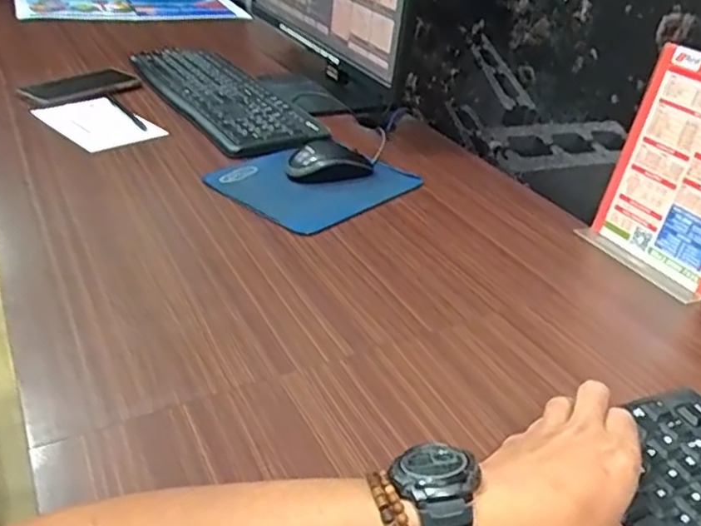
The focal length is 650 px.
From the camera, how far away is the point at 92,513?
0.30 metres

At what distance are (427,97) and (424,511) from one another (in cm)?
84.7

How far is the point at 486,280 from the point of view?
626mm

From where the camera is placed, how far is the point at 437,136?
1002 mm

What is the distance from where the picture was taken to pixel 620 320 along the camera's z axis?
58.6 cm

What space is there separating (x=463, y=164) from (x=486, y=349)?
399 millimetres

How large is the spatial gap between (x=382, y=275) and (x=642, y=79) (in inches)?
14.11

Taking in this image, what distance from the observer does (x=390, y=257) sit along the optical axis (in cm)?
64.7

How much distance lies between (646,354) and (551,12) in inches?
17.57

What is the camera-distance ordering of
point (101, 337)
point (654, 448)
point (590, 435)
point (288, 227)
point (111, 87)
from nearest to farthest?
point (590, 435) → point (654, 448) → point (101, 337) → point (288, 227) → point (111, 87)

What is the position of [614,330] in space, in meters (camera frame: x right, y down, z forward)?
(0.235, 0.060, 0.572)

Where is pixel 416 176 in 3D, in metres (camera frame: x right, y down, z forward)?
(0.082, -0.108, 0.807)

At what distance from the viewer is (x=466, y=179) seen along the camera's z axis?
82.8cm

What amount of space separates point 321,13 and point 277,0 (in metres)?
0.17

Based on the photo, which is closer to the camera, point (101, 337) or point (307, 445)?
point (307, 445)

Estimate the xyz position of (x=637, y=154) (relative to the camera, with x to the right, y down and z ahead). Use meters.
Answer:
(0.306, -0.116, 0.684)

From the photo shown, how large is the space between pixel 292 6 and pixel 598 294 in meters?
0.78

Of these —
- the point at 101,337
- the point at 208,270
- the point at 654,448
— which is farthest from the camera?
the point at 208,270

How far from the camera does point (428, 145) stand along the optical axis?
1.00 metres

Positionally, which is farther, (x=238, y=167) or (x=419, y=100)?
(x=419, y=100)

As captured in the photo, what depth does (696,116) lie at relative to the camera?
626mm

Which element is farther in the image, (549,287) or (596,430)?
(549,287)

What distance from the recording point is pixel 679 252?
65.0 centimetres
